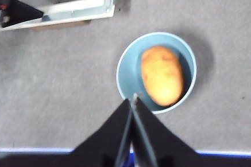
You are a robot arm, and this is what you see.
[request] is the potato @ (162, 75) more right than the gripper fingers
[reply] Yes
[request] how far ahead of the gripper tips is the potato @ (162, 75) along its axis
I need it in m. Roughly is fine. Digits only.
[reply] 0.21
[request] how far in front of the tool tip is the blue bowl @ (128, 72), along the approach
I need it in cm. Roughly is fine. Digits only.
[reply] 26
